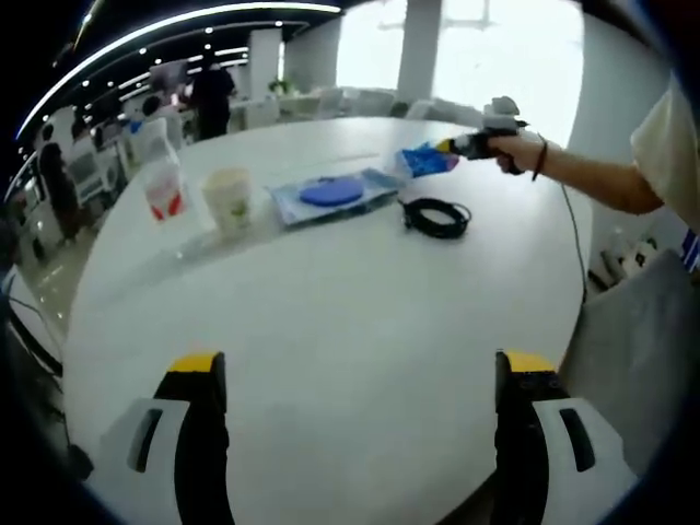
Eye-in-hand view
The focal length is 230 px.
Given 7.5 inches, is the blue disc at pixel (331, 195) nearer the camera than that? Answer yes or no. No.
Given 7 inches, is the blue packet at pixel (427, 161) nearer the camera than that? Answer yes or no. No.
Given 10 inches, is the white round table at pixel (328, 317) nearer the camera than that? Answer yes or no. Yes.
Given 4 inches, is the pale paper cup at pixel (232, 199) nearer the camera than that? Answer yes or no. No.
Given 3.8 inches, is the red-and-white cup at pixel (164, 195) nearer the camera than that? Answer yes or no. No.
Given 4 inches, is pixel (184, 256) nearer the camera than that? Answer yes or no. No.
